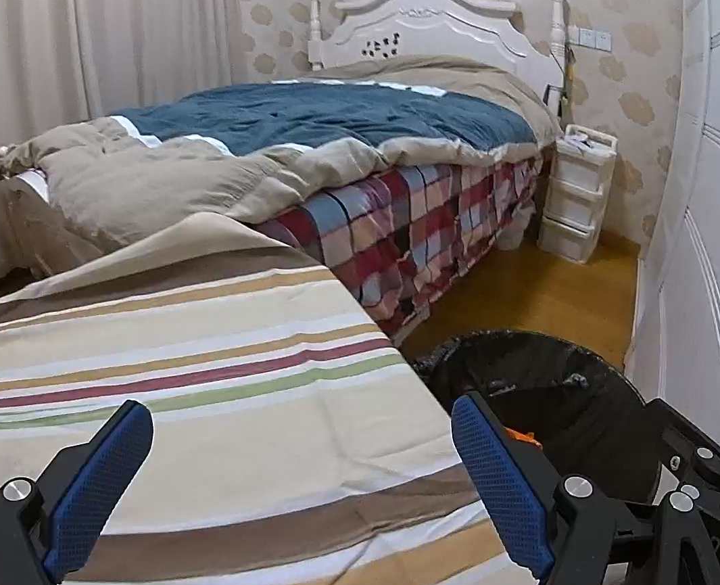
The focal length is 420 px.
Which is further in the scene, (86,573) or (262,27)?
(262,27)

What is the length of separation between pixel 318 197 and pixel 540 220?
1.558 m

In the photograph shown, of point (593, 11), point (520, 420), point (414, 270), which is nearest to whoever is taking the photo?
point (520, 420)

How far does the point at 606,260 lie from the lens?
5.952 feet

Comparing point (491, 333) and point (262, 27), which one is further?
point (262, 27)

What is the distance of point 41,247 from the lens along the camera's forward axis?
45.54 inches

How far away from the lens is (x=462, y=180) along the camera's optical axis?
1008mm

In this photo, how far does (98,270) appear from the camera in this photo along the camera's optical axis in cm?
35.5

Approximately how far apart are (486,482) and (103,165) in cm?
73.5

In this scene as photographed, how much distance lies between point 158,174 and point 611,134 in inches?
80.24

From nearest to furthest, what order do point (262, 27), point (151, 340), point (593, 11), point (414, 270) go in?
point (151, 340) → point (414, 270) → point (593, 11) → point (262, 27)

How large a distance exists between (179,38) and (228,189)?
6.567ft

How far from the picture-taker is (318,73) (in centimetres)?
214.3

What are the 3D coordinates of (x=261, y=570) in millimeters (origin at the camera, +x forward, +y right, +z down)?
(166, -43, 136)

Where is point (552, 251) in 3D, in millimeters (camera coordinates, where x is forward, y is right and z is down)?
(1825, 921, -188)

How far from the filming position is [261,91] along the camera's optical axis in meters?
1.620

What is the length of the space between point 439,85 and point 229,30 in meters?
1.383

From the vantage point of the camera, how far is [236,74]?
2257 millimetres

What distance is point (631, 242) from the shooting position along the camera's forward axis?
1.846 m

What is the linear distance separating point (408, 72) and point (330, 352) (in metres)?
1.908

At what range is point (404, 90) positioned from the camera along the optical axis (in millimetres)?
1606

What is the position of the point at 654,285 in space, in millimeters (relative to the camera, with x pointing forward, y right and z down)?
(1322, 1158, -24)

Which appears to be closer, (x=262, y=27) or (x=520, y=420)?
(x=520, y=420)
